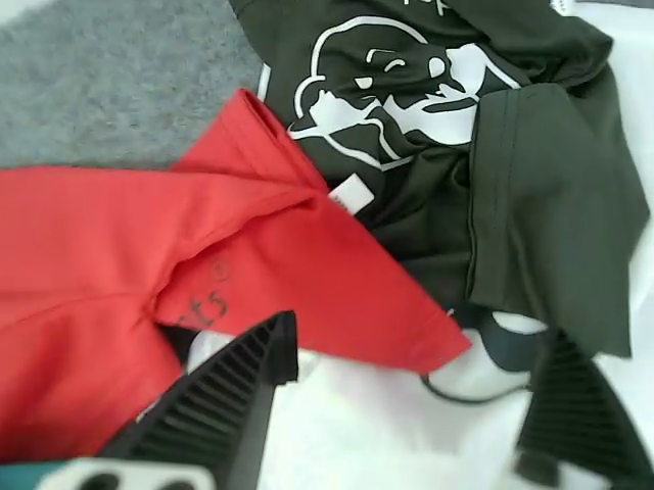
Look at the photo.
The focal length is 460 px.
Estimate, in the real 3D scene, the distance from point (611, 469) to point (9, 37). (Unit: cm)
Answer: 36.6 cm
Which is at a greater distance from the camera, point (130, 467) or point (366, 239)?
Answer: Point (366, 239)
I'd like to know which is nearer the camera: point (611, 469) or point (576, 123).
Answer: Point (611, 469)
